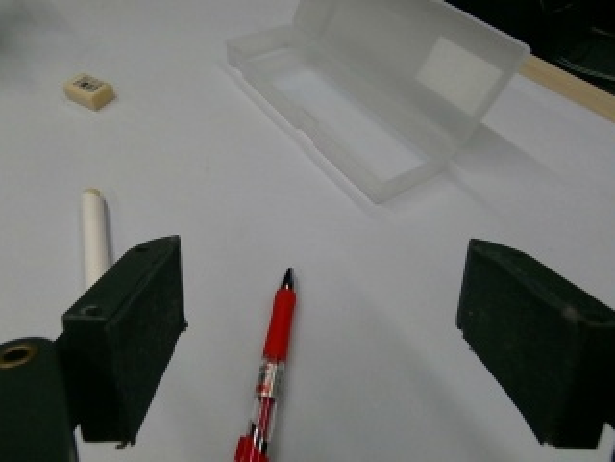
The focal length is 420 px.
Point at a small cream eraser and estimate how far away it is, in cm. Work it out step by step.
Position in the image: (89, 91)
Opposite edges: (68, 82), (110, 101)
Apparent size = √((110 − 68)² + (101 − 82)²) = 46 px
Real size ≈ 3.5 cm
Distance = focal length × real size / apparent size = 420 × 3.5 / 46 = 32.0 cm
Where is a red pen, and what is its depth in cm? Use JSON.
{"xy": [273, 362], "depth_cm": 19.6}
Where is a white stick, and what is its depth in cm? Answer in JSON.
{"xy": [97, 233], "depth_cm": 24.4}
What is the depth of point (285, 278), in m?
0.229
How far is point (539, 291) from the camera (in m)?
0.073
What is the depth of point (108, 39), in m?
0.404
